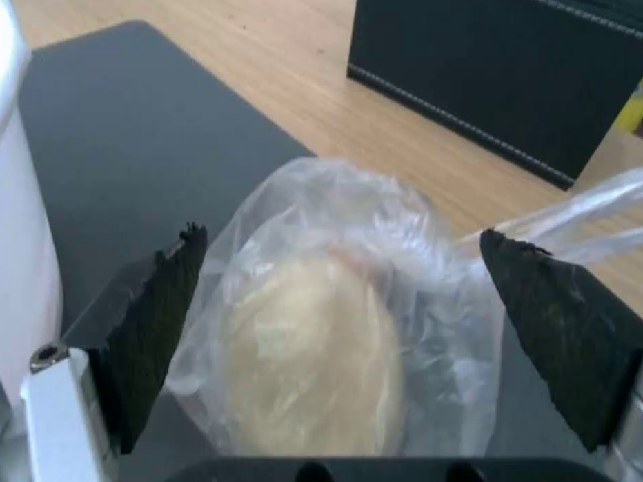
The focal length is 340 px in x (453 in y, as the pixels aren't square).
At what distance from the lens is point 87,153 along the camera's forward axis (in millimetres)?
218

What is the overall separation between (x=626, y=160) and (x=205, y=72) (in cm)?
35.9

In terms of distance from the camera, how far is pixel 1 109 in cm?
9.3

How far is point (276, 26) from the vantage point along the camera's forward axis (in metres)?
0.352

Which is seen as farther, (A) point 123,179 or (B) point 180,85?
(B) point 180,85

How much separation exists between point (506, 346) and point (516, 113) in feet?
0.491

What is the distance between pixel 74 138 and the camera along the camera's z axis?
8.81 inches

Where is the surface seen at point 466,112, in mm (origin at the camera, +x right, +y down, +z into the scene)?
(117, -78, 269)

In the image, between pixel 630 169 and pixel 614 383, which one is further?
pixel 630 169

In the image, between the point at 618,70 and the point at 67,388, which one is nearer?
the point at 67,388

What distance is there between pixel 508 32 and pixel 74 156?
0.298 metres

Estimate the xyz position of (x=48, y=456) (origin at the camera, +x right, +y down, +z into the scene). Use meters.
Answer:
(-0.044, 0.026, 0.054)

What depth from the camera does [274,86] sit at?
28.6cm

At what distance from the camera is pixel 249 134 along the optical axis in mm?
245

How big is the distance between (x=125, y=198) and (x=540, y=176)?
0.291 m

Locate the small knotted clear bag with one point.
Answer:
(332, 321)

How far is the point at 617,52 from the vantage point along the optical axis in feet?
0.674

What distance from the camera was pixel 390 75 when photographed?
11.39 inches
